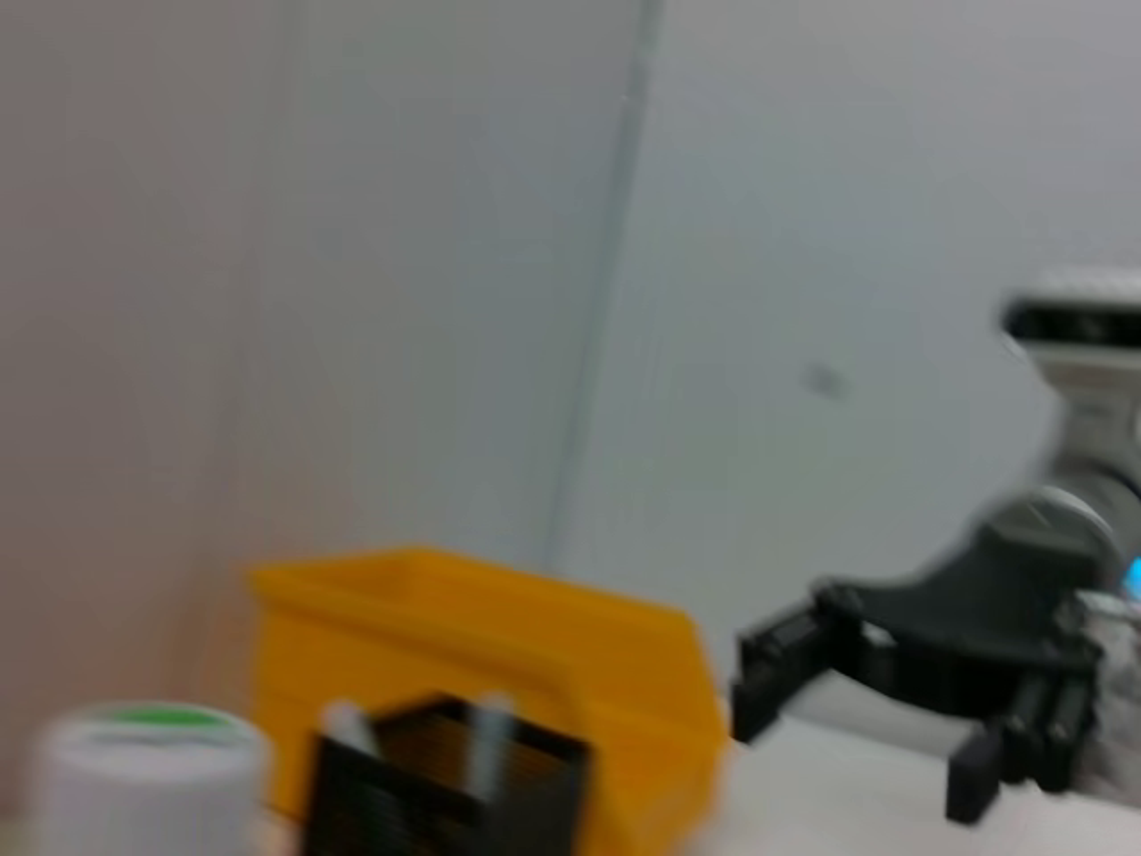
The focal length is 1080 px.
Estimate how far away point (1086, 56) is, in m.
0.767
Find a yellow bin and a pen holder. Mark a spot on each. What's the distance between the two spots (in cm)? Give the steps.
Yellow bin: at (378, 632), depth ≈ 50.0 cm
Pen holder: at (402, 803), depth ≈ 34.0 cm
Gap in the image plane ≈ 4.1 cm
Depth gap = 50.0 - 34.0 = 16.0 cm
Straight-line distance = √(gap in the image plane² + depth gap²) = √(4.1² + 16.0²) = 16.5 cm
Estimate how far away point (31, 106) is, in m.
0.443
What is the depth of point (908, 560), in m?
0.809
